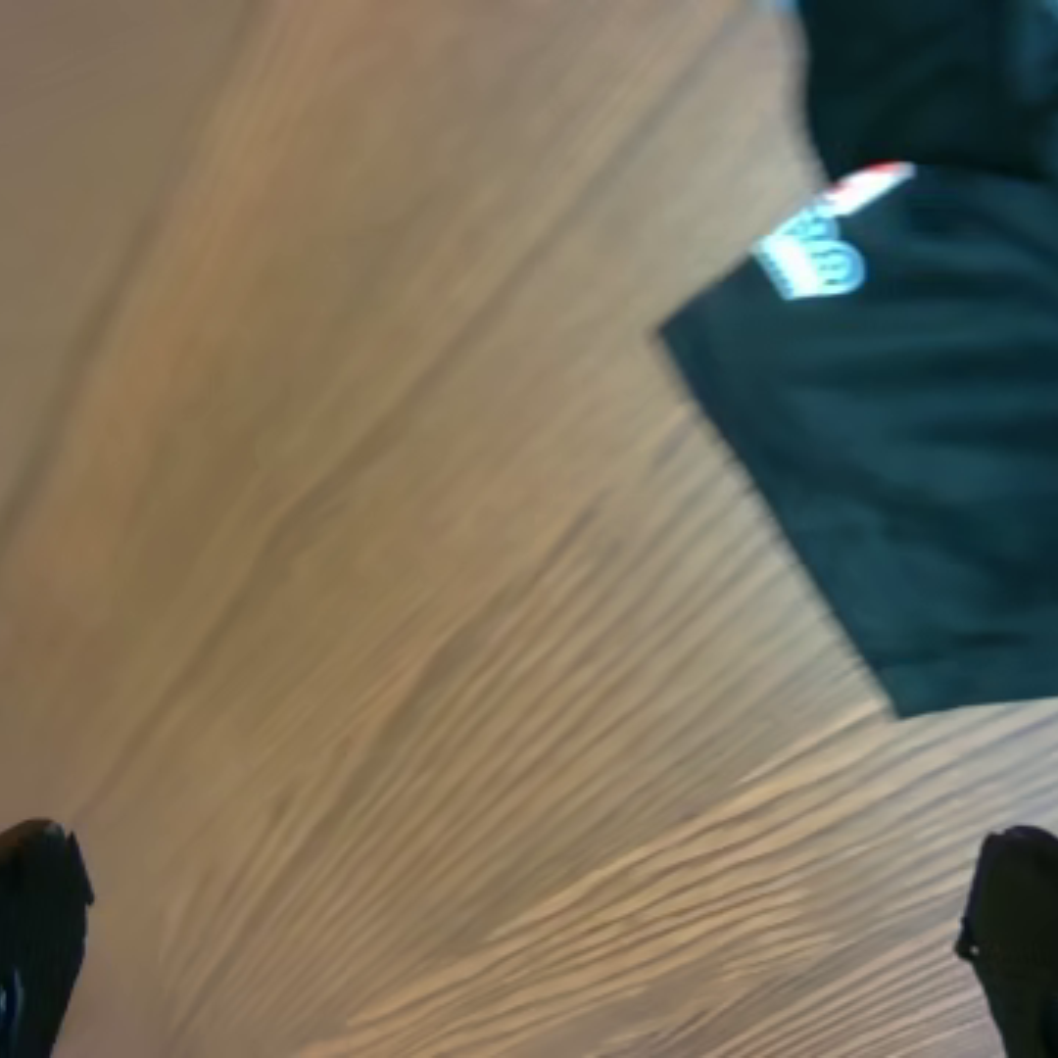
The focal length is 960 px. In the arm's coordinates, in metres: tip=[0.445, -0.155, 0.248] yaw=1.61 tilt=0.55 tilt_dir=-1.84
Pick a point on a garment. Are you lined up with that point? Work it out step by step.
Garment: pixel (977, 395)
Going straight down, the gripper lands at: (926, 461)
Error right in the image: about 0.013 m
Error up in the image: about 0.022 m
Image right, in the arm's axes = (cos(yaw), sin(yaw)) = (cos(1.61), sin(1.61)) = (-0.039, 0.999)
Image up, in the arm's axes = (-sin(yaw), cos(yaw)) = (-0.999, -0.039)
Move = error right * image right + error up * image up = 0.013 * (-0.039, 0.999) + 0.022 * (-0.999, -0.039) = (-0.022, 0.012) m
New position = tip + move = (0.445, -0.155) + (-0.022, 0.012) = (0.423, -0.143) m
Distance to move = sqrt((-0.022)^2 + 0.012^2) = 0.025 m
Lined up (within 0.02 m)? 0.025 >= 0.02, so no
